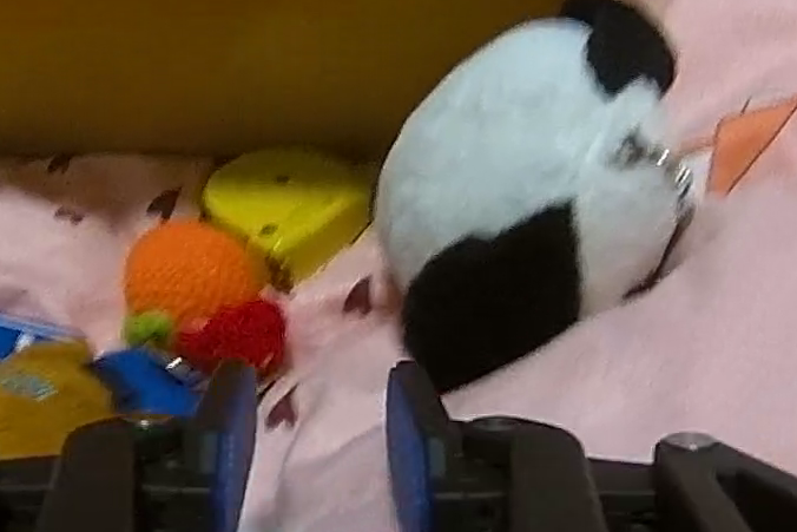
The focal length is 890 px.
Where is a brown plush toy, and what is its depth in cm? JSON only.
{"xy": [20, 396], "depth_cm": 19.6}
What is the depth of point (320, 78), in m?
0.272
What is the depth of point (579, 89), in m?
0.187
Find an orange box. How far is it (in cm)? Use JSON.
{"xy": [151, 35], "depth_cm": 26.0}
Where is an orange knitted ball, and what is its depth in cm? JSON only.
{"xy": [186, 271], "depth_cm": 25.0}
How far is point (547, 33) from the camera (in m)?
0.203
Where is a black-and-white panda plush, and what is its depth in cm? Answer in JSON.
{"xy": [518, 189], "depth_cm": 18.1}
